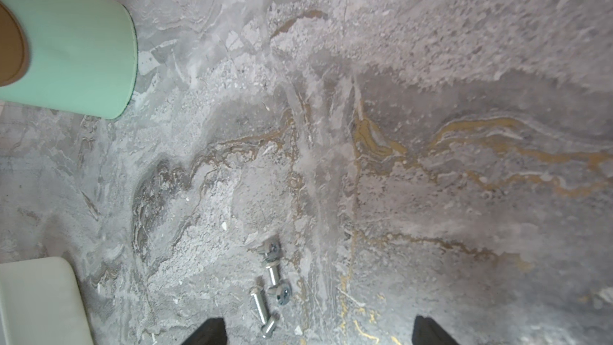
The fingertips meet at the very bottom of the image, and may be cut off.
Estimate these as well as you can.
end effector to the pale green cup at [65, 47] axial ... 148mm
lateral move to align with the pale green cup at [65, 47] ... 199mm left
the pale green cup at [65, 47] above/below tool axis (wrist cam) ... 99mm up
